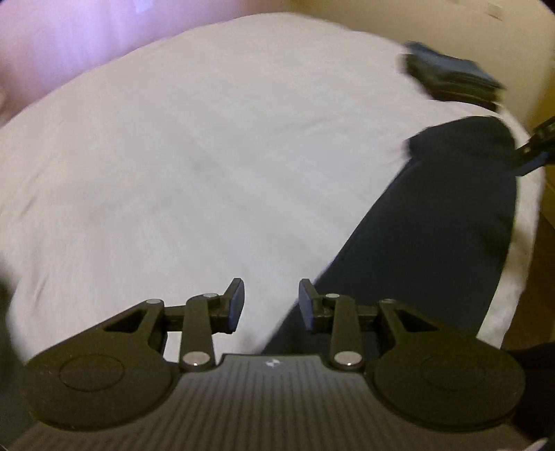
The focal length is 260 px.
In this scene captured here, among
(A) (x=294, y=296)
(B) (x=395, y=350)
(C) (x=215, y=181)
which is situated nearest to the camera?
(B) (x=395, y=350)

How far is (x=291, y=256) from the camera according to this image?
26.8cm

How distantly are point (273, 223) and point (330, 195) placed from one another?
83 mm

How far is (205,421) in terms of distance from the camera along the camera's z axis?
0.131ft

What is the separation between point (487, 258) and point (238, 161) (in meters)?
0.37

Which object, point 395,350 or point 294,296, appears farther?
point 294,296

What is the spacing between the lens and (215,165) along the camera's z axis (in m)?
0.36

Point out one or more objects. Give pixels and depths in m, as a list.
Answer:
- dark navy garment [434,243]: 0.259 m
- white bedsheet [208,156]: 0.370 m

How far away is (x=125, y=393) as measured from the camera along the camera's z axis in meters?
0.04

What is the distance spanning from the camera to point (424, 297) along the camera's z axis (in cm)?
22.7

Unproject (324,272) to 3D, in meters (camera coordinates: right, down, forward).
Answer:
(0.049, 0.047, 0.254)

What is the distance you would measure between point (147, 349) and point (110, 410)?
0.083 ft

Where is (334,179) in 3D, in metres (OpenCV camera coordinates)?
(0.079, -0.061, 0.337)

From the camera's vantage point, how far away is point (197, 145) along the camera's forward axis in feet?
1.27

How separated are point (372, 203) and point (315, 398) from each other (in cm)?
29.3

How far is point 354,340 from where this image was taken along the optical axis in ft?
0.23

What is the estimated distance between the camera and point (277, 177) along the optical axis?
0.34m

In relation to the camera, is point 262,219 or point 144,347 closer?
point 144,347
